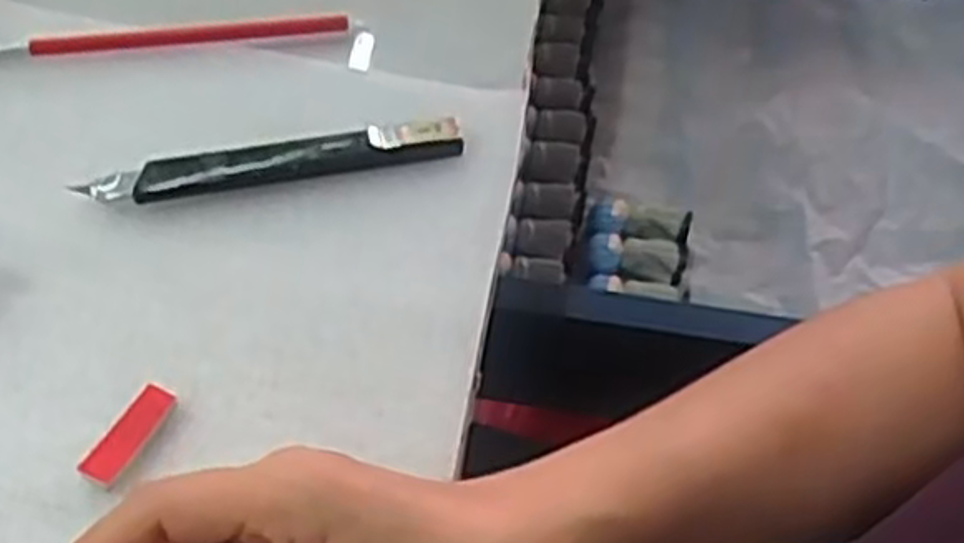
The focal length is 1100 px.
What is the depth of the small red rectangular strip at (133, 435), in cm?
35.6
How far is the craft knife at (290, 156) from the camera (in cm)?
40.5
